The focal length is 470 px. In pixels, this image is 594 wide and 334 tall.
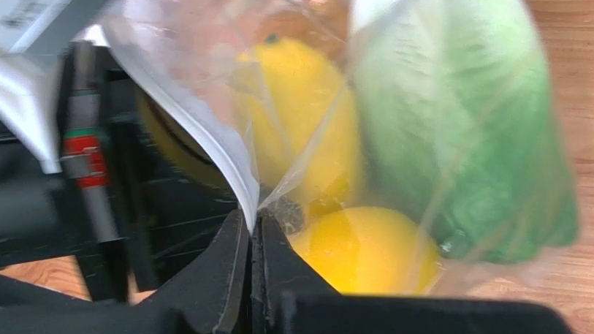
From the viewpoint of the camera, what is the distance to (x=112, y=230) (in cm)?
16.2

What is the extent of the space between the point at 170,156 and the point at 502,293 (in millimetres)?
237

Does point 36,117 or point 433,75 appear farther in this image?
point 433,75

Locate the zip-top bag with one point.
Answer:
[172,35]

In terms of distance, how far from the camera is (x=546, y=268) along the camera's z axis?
0.302m

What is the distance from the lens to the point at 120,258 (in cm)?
17.6

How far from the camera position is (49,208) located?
15.9cm

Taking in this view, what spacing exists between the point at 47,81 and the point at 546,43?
0.981ft

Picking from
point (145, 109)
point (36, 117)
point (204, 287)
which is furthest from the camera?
point (145, 109)

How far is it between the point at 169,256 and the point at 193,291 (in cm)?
9.8

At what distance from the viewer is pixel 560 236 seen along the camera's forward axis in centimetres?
28.9

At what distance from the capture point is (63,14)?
129mm

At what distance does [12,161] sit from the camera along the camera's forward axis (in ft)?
0.526

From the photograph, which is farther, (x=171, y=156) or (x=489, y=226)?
(x=489, y=226)

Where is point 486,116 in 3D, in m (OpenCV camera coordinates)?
(0.101, -0.027, 0.263)

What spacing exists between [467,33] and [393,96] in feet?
0.166

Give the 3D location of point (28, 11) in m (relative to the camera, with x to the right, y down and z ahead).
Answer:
(-0.075, -0.043, 0.124)

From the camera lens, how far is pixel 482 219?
0.272 meters
